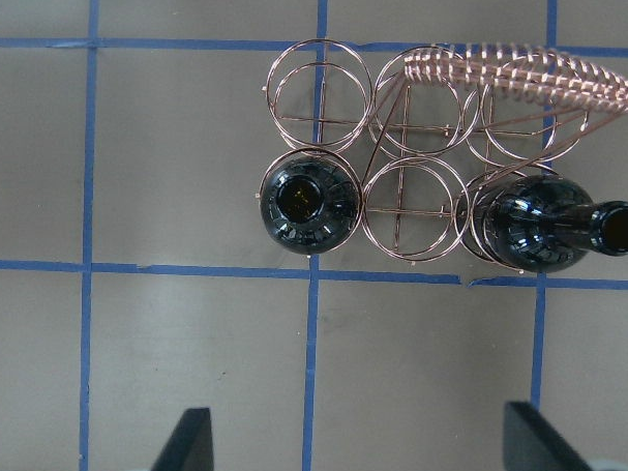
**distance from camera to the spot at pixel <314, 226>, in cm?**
26 cm

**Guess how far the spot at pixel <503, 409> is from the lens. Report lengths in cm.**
50 cm

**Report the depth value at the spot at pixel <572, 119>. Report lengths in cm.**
48 cm

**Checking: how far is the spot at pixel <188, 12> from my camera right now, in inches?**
20 in

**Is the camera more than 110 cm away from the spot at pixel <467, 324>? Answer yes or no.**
no

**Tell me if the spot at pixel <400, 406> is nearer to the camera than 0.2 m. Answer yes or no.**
no

